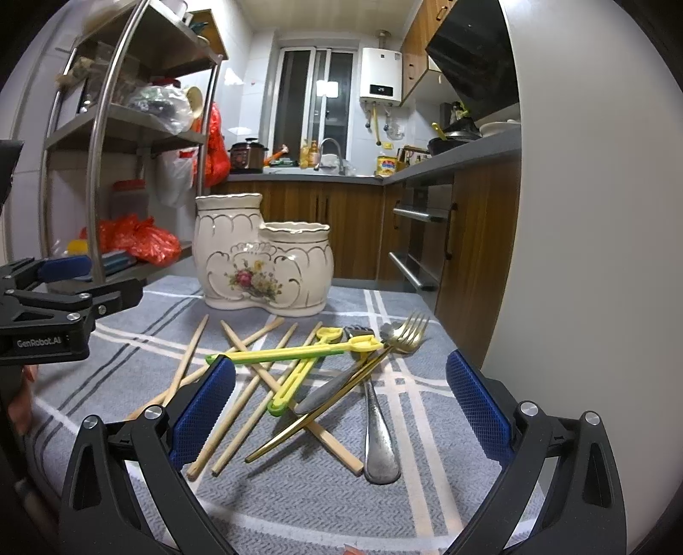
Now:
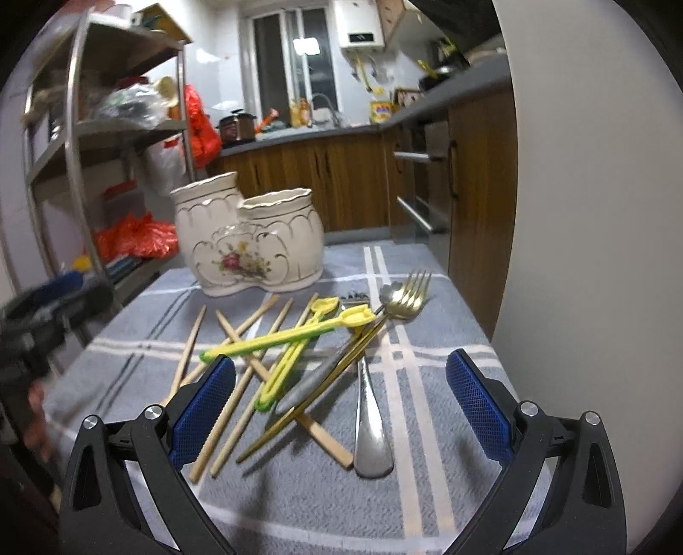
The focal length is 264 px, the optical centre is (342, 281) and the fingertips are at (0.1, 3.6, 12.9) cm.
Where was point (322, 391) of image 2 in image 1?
[332, 404]
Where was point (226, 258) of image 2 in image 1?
[239, 273]
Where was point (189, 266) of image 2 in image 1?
[196, 274]
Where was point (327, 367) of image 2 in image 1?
[337, 383]
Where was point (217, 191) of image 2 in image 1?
[242, 207]
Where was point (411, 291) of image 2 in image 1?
[411, 329]
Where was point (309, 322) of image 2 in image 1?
[317, 344]
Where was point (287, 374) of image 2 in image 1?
[298, 386]
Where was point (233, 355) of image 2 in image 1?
[239, 363]
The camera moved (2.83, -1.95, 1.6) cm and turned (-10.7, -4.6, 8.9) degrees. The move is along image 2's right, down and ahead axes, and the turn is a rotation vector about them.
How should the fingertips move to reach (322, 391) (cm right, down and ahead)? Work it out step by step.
Same point in image 1: (332, 404)
Lens distortion: small
With the camera's turn undone = (332, 404) rotated by (10.7, 4.6, -8.9) degrees = (367, 347)
Shift in x = 367 − 322 = 45 px
Pixels from centre = 367 − 342 = 25 px
Depth = (focal length × move right − pixels from centre × move ahead) / shift = (264 × 2.83 − 25 × 1.6) / 45 = (747.12 − 40) / 45 = 707.12 / 45 = 15.7 cm
Right of the camera ≈ -1.2 cm
Down from the camera ≈ 6.9 cm
From the fingertips = (right, down, depth) − fingertips = (-1.2, 6.9, 15.7) − (0.1, 3.6, 12.9) = (-1.3, 3.3, 2.8) cm
Between the fingers? no
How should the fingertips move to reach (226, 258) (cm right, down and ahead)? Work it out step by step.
Same point in image 1: (239, 273)
Lens distortion: too large to triangulate
Depth by eye ≈ 26.0 cm
Right of the camera ≈ -12.3 cm
Down from the camera ≈ -2.5 cm
From the fingertips = (right, down, depth) − fingertips = (-12.3, -2.5, 26.0) − (0.1, 3.6, 12.9) = (-12.4, -6.1, 13.1) cm
Between the fingers? no
